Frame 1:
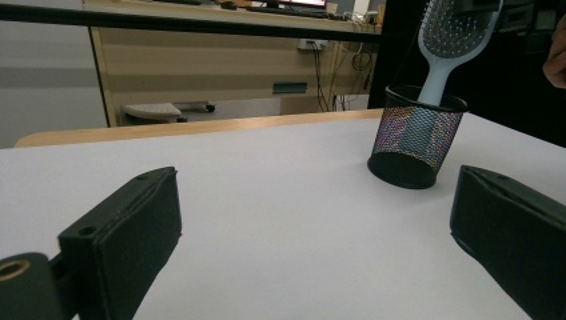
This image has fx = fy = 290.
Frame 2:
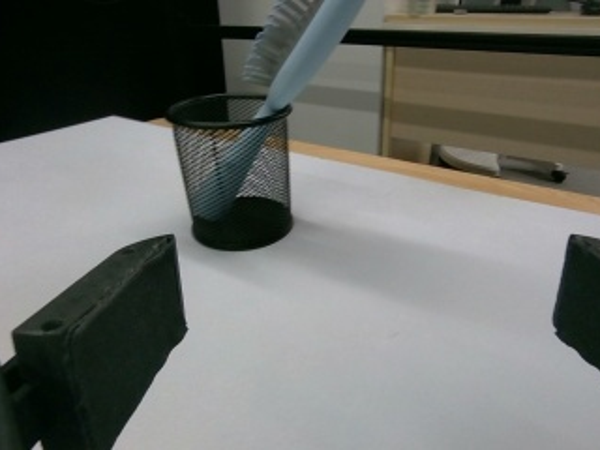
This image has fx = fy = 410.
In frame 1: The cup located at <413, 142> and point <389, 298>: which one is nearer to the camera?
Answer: point <389, 298>
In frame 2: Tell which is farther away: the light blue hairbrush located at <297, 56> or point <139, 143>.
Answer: Point <139, 143> sits farther back.
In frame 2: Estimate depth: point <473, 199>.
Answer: It's 37.3 cm away.
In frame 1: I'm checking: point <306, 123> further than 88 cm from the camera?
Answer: nope
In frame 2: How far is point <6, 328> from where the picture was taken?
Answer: I'd estimate 24.9 cm.
